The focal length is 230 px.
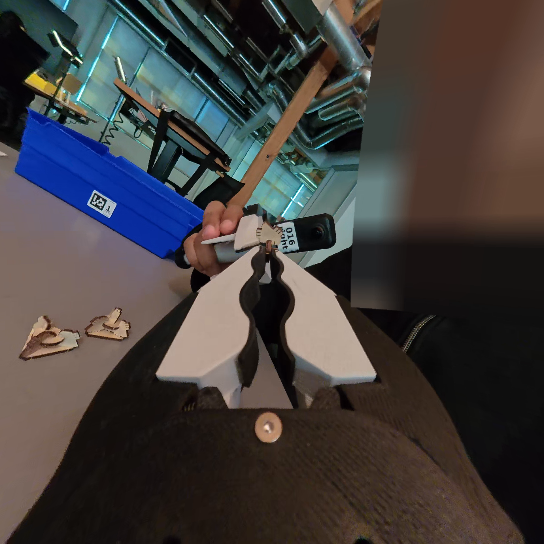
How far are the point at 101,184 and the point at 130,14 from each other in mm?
6681

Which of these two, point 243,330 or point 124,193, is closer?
point 243,330

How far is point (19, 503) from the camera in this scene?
0.101 m

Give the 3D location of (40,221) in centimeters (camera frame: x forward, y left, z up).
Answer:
(29.7, 30.1, 6.5)

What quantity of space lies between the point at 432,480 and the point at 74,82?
185.59 inches

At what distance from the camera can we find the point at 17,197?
12.33 inches

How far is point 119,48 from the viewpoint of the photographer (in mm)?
4986

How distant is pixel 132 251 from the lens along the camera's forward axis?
387mm

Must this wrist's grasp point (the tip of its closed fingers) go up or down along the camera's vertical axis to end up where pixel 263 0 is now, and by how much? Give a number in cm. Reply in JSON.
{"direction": "up", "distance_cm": 254.9}

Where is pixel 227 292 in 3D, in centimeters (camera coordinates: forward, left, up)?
(9.6, 1.9, -0.9)

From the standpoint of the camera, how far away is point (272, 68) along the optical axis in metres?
3.403

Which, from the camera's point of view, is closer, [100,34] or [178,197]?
[178,197]

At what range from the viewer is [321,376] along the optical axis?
0.215 ft

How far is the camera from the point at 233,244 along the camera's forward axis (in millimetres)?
243

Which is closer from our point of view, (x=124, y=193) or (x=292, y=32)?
(x=124, y=193)

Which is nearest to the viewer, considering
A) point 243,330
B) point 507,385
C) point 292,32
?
point 243,330

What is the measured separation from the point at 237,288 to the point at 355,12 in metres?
3.723

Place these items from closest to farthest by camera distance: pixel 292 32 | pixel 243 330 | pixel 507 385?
pixel 243 330
pixel 507 385
pixel 292 32

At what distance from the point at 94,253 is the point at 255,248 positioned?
0.295 metres

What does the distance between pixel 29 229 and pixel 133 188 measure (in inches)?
6.26

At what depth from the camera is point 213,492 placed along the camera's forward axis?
0.041 metres

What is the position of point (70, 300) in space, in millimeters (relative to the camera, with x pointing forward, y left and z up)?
(216, 191, -27)

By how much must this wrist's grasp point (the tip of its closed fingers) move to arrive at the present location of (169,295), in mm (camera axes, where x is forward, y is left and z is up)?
(181, 149, -49)

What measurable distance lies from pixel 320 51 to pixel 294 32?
667mm

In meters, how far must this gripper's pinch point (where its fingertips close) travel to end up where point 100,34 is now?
7.711

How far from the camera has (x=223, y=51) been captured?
376.0cm

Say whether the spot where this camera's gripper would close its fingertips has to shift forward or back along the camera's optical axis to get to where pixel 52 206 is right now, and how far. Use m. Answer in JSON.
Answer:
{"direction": "forward", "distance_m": 0.196}
